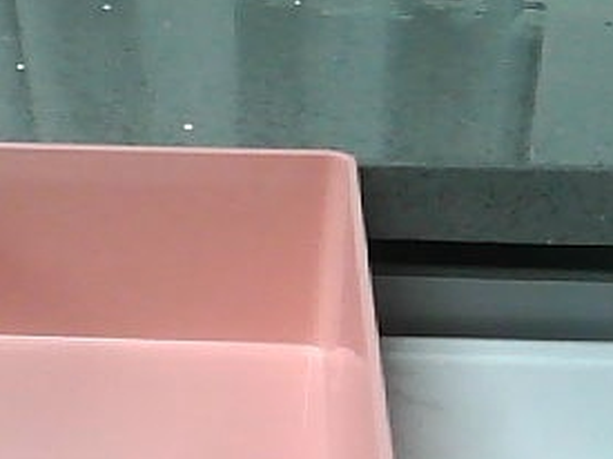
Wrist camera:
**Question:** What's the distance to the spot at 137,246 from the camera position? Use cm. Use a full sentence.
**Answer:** In this image, the depth of the spot at 137,246 is roughly 52.5 cm.

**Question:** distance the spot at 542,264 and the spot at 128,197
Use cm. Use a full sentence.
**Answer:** The vector from the spot at 542,264 to the spot at 128,197 has a length of 21.4 cm.

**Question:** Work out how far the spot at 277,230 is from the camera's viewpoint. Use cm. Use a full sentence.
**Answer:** The z-distance from the camera to the spot at 277,230 is 52.5 cm.

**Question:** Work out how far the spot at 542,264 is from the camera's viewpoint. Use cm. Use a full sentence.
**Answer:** The spot at 542,264 has a depth from the camera of 56.9 cm.

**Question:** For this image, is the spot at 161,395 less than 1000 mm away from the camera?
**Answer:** Yes

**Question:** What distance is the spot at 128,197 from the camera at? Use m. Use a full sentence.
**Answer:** The spot at 128,197 sits 0.516 m from the camera.

